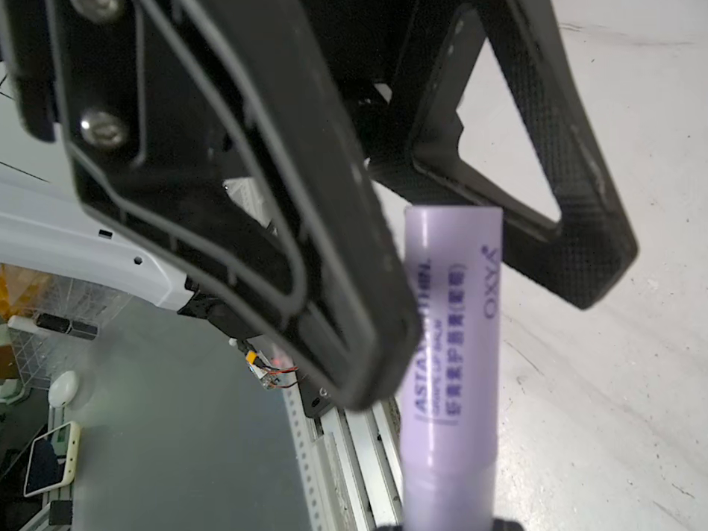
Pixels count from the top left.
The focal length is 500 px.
The distance between the lens and the pale lilac lipstick located at (450, 360) is 7.5 cm.
Point (42, 248) lies at roughly 36.7 cm from the camera.
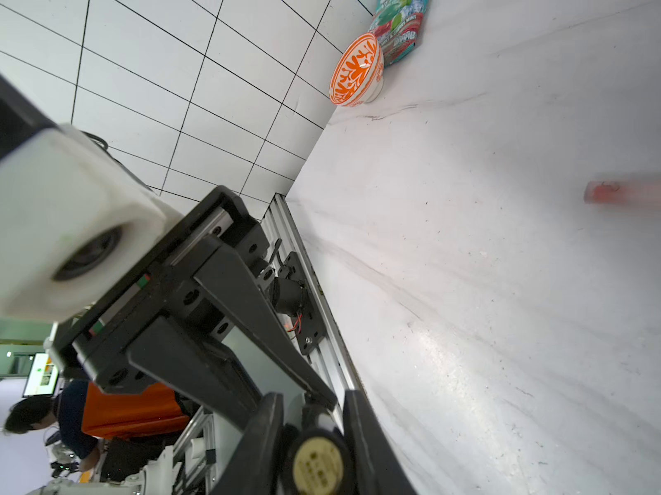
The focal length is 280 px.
The distance between the lens and point (311, 267) is 55.0 cm.
Point (168, 121) lies at roughly 53.8 cm from the camera.
